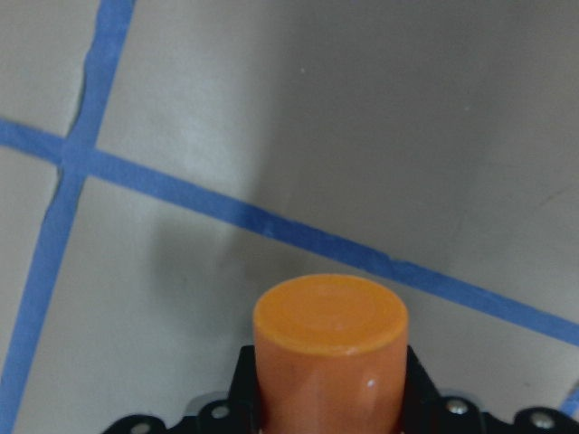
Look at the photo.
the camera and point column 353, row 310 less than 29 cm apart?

Yes.

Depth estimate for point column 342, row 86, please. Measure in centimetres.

14.3 cm.

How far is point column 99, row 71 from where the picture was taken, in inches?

5.3 in.

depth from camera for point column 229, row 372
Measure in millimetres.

175 mm.

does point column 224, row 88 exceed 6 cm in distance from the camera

Yes.

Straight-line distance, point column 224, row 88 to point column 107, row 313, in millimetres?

96 mm.

